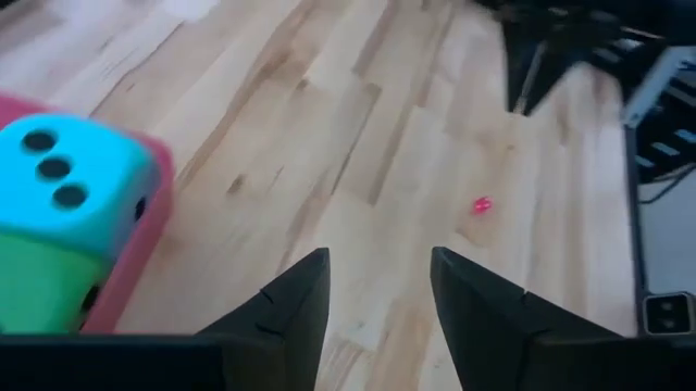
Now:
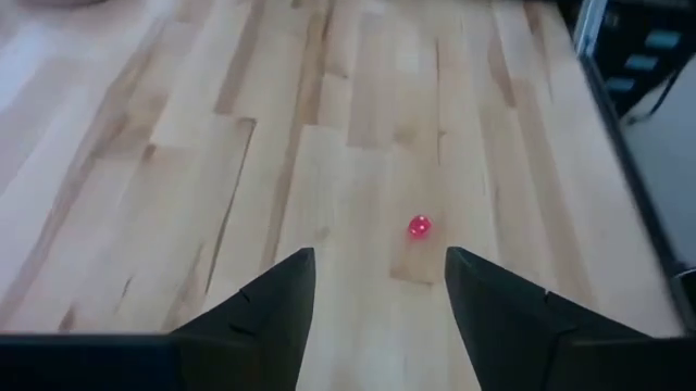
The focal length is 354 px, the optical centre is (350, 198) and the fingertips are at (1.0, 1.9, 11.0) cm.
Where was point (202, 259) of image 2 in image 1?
[329, 176]
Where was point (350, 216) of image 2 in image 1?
[435, 182]
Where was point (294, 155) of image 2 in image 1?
[403, 125]
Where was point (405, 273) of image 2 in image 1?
[465, 233]
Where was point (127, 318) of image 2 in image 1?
[277, 196]
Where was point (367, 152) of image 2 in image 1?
[455, 141]
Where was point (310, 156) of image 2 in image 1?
[415, 130]
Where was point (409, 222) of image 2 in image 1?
[476, 199]
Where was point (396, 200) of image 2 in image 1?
[467, 181]
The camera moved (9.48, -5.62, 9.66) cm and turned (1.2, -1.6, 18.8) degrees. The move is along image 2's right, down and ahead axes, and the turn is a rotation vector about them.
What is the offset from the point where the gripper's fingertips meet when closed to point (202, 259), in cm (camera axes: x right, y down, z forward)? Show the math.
In image 1: (329, 176)
Lens distortion: small
Without the rotation = (329, 176) rotated by (-1.2, 1.6, -18.8) degrees = (334, 190)
Shift in x = 334 - 202 = 132 px
Pixels from centre = 334 - 350 = -16 px
Depth = (focal length · move right - pixels from centre · move ahead) / shift = (354 · 9.48 - (-16) · 9.66) / 132 = (3355.92 - (-154.56)) / 132 = 3510.48 / 132 = 26.6 cm
Right of the camera = (x - centre x) · depth / focal length = (202 - 350) · 26.6 / 354 = -11.1 cm
Down from the camera = (y - centre y) · depth / focal length = (259 - 198) · 26.6 / 354 = 4.6 cm
Offset = (right, down, depth) - fingertips = (-11.1, 4.6, 26.6) - (1.0, 1.9, 11.0) = (-12.1, 2.7, 15.6) cm
Would closing now pinch that exact spot? no
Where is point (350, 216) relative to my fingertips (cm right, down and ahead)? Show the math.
In image 1: (435, 182)
Lens distortion: small
Without the rotation = (435, 182) rotated by (-1.2, 1.6, -18.8) degrees = (437, 161)
Shift in x = 437 - 350 = 87 px
Pixels from centre = 437 - 350 = 87 px
Depth = (focal length · move right - pixels from centre · move ahead) / shift = (354 · 9.48 - 87 · 9.66) / 87 = (3355.92 - 840.42) / 87 = 2515.5 / 87 = 28.9 cm
Right of the camera = (x - centre x) · depth / focal length = (350 - 350) · 28.9 / 354 = 0.0 cm
Down from the camera = (y - centre y) · depth / focal length = (216 - 198) · 28.9 / 354 = 1.5 cm
Offset = (right, down, depth) - fingertips = (0.0, 1.5, 28.9) - (1.0, 1.9, 11.0) = (-1.0, -0.4, 17.9) cm
Would closing now pinch that exact spot? no
